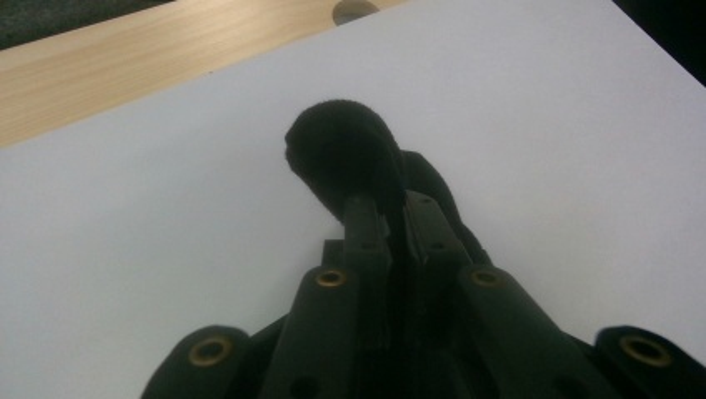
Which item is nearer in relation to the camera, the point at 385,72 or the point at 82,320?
the point at 82,320

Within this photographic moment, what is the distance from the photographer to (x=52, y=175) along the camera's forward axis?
0.228 m

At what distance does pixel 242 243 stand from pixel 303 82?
0.135m

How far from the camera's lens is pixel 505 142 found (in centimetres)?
28.8

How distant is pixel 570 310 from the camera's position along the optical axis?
245mm

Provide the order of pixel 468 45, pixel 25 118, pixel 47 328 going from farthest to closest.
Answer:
pixel 468 45 → pixel 25 118 → pixel 47 328

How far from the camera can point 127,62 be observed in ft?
0.956

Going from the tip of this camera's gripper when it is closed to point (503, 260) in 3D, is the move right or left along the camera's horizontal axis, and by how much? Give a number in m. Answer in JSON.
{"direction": "right", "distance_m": 0.095}

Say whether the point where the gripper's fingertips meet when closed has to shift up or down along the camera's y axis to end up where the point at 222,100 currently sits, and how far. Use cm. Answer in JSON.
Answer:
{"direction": "up", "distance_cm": 8.1}

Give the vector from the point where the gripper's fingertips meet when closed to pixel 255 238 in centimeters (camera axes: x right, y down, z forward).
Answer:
(-7.2, 1.7, 11.8)

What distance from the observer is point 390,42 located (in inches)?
12.21

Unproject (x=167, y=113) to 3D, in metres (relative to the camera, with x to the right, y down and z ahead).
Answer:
(-0.132, -0.061, 0.255)

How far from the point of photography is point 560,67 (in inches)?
12.91

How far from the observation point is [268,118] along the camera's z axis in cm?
26.6

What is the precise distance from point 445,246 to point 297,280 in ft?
0.528

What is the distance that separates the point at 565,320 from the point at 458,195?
0.109m

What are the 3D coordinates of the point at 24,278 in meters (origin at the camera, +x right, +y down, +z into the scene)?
(-0.188, 0.045, 0.205)

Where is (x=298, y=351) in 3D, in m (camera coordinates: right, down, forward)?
(-0.008, 0.023, 0.055)

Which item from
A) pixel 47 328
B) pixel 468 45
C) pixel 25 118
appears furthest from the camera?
pixel 468 45

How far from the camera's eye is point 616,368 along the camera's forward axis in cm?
5.5

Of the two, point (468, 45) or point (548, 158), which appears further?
point (468, 45)

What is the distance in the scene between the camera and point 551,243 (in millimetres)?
261

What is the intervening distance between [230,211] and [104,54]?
0.606 feet

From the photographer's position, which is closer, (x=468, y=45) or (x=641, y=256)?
(x=641, y=256)

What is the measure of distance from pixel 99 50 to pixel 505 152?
1.109 feet

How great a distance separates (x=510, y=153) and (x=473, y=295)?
24.5 cm

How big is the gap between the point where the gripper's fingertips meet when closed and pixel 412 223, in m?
0.021
